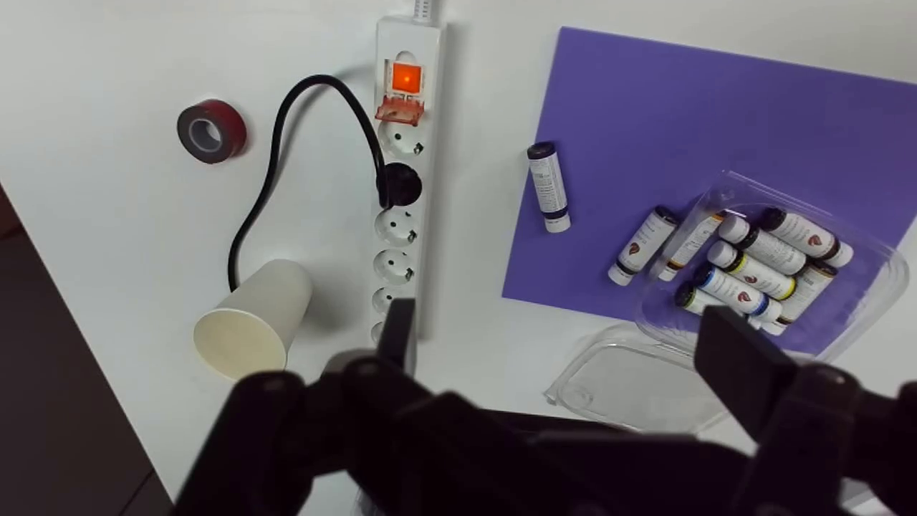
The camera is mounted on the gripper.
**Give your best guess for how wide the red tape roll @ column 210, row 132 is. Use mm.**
about 57 mm

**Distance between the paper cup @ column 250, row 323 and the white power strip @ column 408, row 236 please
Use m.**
about 0.159 m

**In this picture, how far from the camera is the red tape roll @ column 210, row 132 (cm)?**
about 46.9 cm

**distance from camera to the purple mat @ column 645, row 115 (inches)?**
about 17.0 in

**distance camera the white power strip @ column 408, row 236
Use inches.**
about 19.2 in

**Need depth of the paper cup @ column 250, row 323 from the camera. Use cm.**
about 45.9 cm

